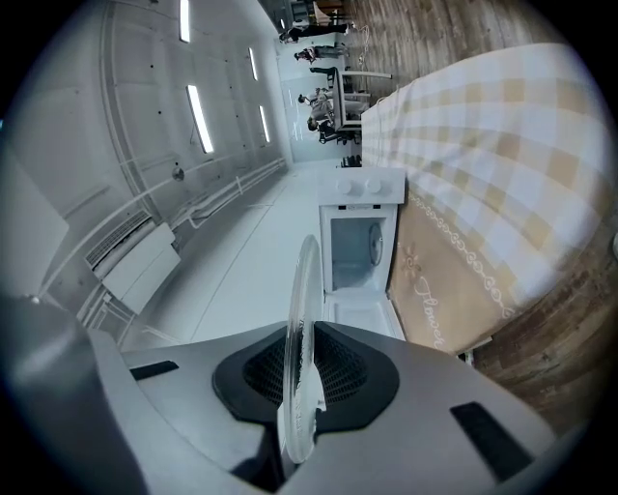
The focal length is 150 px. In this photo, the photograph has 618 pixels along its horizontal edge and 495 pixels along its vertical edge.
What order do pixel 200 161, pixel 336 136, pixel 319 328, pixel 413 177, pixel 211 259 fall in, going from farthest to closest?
pixel 336 136 → pixel 200 161 → pixel 211 259 → pixel 413 177 → pixel 319 328

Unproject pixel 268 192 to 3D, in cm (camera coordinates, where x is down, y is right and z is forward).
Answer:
(-139.4, -98.2, 332.9)

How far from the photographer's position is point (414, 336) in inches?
11.82

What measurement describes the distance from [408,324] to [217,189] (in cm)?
294.9

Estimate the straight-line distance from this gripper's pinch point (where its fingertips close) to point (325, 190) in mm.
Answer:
333

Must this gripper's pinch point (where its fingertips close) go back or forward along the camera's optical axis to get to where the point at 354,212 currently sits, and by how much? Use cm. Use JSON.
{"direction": "forward", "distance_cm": 30.2}

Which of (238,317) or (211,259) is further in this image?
(211,259)

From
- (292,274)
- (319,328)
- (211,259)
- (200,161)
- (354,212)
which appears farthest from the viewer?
(200,161)

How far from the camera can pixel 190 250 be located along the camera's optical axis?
1959 mm

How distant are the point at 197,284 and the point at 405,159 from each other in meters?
2.002

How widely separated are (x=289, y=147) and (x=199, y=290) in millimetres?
4970

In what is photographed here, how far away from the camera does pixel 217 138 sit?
2.691 meters

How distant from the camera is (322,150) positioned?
428.3 cm

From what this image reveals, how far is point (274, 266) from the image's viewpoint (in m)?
1.488

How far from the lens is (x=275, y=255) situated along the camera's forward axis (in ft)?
5.308

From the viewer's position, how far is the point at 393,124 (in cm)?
33.0

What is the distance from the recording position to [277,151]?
4.437 meters

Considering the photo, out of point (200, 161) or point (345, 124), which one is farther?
point (200, 161)

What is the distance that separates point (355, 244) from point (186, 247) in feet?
8.138

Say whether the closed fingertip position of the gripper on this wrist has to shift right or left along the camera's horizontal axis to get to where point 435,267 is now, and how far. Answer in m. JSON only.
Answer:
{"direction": "right", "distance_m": 0.268}

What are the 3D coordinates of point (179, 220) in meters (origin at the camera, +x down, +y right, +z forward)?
(-0.388, -1.689, 1.509)

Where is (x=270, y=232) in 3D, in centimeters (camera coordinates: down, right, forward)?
(-25.3, -53.8, 198.4)

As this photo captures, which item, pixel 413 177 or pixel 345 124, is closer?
pixel 413 177

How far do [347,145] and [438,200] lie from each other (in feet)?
16.772

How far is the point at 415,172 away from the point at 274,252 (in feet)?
5.026

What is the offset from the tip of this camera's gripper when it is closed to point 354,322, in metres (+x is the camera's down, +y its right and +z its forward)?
(0.175, 0.150, 0.324)

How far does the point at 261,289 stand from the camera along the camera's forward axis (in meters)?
1.284
